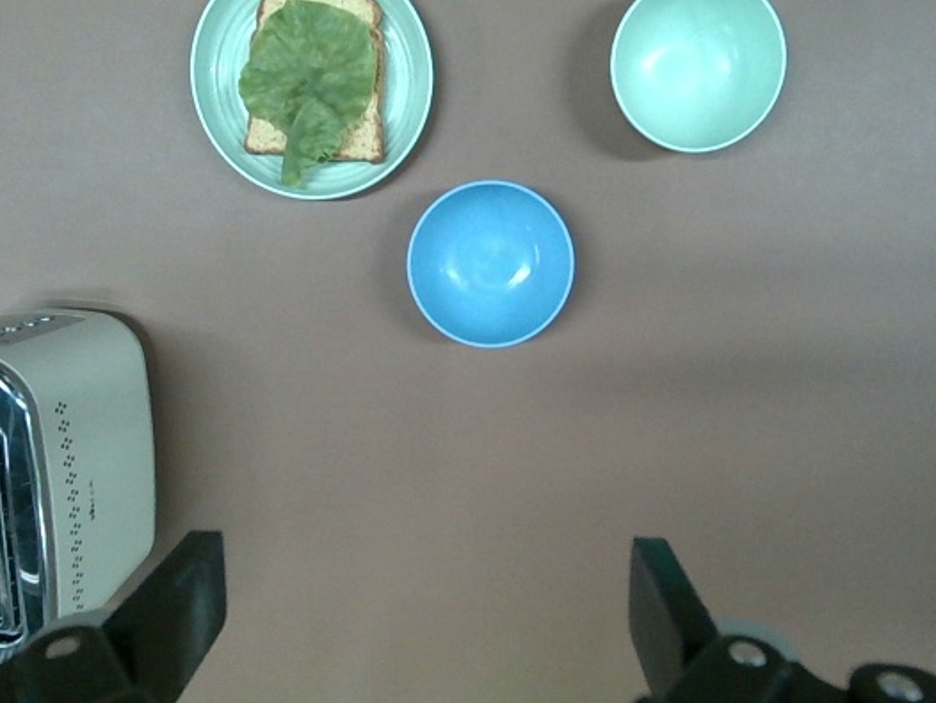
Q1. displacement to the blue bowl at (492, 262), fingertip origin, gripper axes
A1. 27 mm right, 68 mm up, 440 mm forward.

